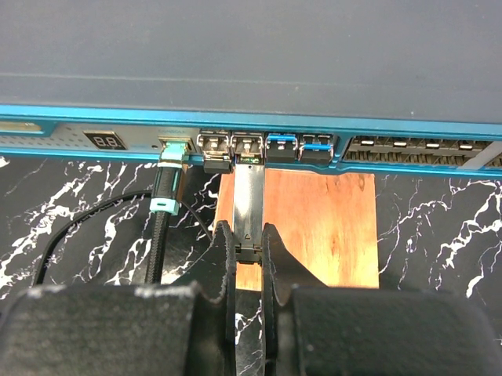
From the camera's point of view, is the wooden board at (323,215) or the port at (281,149) farther away?

That would be the wooden board.

How wide must the gripper open to fit around the port at (281,149)?

About 0.013 m, judging by the image.

